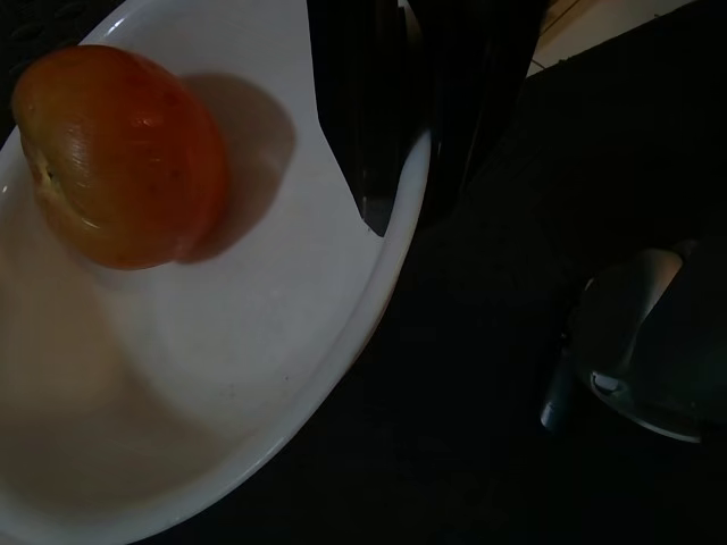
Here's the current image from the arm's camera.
The surface at (x=285, y=275) lies at roughly 13.1 cm from the camera.
The estimated distance from the surface at (x=203, y=82) to the surface at (x=80, y=87) is 3.6 cm.
In the real scene, the surface at (x=118, y=522) and the surface at (x=393, y=460) are separated by 55.2 cm, point to point.
The z-distance from the camera to the surface at (x=203, y=82) is 14.8 cm.
